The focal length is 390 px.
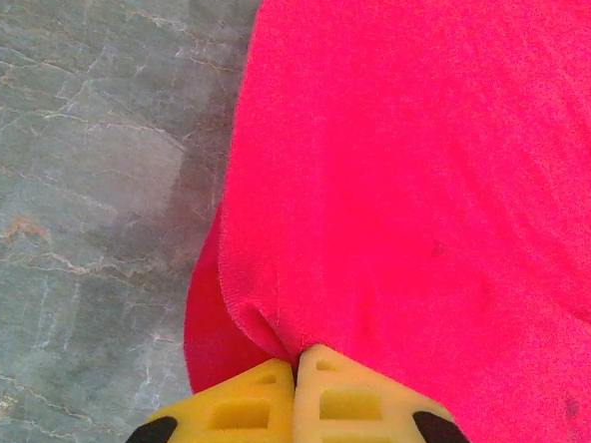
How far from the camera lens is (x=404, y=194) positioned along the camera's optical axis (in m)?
0.245

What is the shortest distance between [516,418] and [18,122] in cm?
34.6

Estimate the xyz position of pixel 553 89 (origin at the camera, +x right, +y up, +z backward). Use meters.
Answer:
(0.195, 0.100, -0.298)

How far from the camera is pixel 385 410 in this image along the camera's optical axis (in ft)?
0.217

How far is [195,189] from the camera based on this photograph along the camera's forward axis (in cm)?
20.7

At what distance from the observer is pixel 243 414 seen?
0.234 ft

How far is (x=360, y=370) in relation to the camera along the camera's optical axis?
7.8 cm

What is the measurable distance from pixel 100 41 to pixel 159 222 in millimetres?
94

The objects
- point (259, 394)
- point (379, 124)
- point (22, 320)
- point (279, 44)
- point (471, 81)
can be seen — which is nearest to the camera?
point (259, 394)

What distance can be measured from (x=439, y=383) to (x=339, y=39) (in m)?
0.221

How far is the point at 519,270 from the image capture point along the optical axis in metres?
0.275

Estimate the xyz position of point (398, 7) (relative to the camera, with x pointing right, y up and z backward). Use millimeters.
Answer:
(67, 138, -254)

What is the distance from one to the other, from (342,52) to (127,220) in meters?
0.156

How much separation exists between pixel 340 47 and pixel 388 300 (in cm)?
15.5

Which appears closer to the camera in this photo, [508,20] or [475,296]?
[475,296]

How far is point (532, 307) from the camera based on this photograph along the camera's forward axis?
27.5 centimetres

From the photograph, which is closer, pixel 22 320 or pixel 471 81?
pixel 22 320

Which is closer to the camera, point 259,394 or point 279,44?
point 259,394

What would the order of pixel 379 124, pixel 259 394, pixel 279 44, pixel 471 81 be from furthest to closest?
pixel 471 81, pixel 379 124, pixel 279 44, pixel 259 394

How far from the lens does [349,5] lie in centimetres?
24.0

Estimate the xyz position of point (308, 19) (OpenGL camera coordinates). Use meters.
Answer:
(0.008, 0.117, -0.228)

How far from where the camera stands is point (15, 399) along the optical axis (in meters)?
0.174

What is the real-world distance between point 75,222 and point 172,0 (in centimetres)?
12.6
